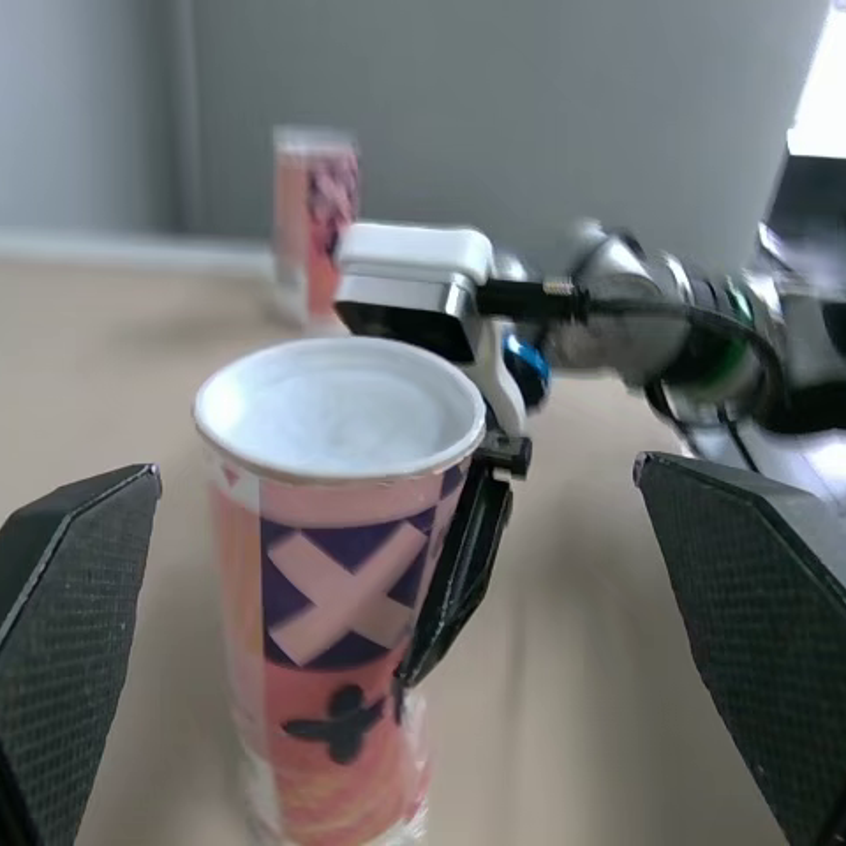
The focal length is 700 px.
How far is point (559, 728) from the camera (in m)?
0.255
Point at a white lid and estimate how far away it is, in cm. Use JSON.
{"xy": [325, 409], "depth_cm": 17.1}
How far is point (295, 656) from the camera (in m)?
0.169
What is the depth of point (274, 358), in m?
0.182
